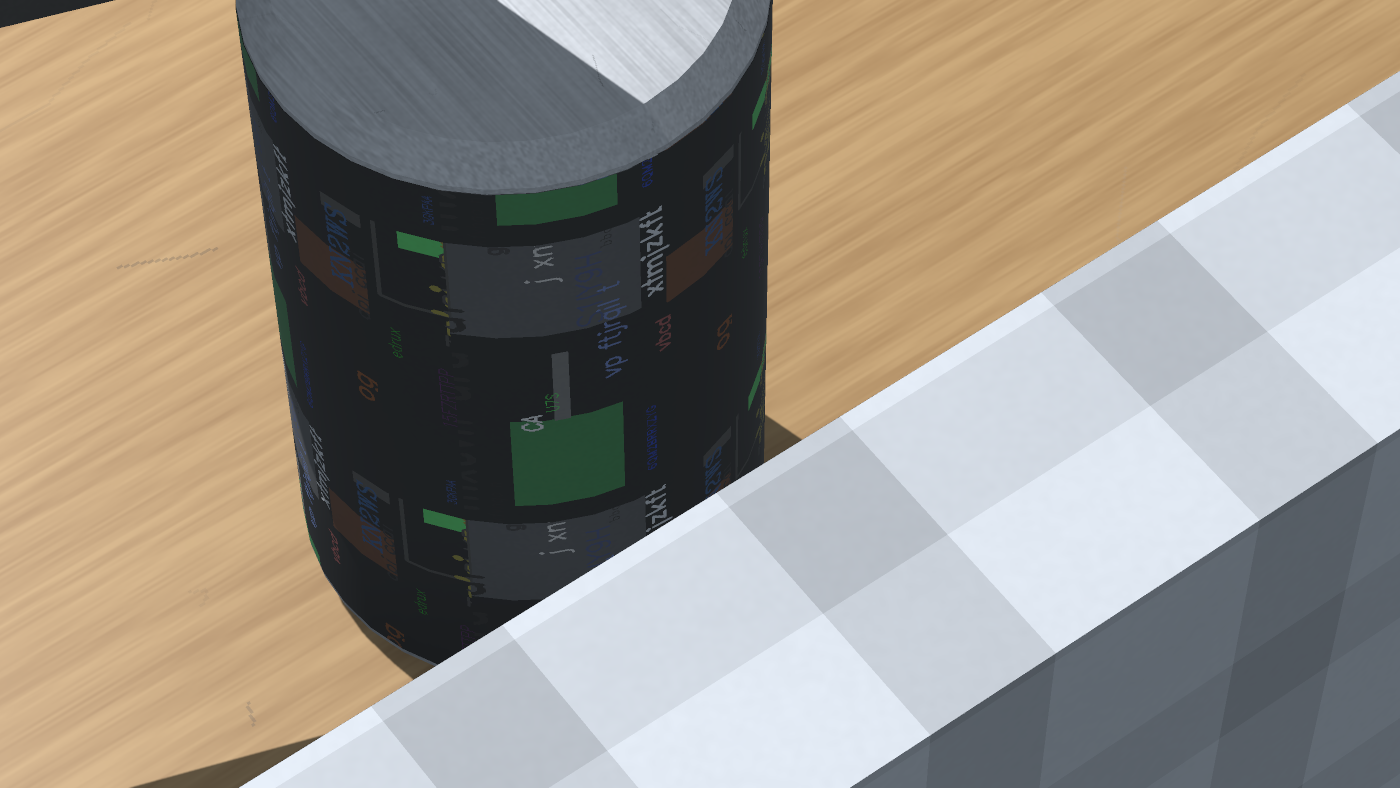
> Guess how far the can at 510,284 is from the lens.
0.550 metres
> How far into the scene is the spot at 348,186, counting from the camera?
0.543 metres
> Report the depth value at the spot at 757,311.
0.596 metres
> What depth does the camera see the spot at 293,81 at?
0.541 metres
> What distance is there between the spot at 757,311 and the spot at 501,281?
0.056 metres
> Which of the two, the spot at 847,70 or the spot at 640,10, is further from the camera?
The spot at 847,70
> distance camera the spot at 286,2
0.546 metres
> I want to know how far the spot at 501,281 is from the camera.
0.550 metres
